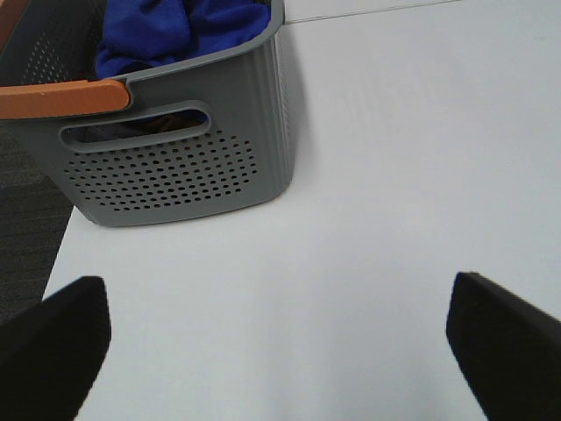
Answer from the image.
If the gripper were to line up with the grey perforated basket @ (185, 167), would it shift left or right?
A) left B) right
A) left
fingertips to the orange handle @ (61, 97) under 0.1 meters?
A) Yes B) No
B) No
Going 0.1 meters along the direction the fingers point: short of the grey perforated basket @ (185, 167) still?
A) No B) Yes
B) Yes
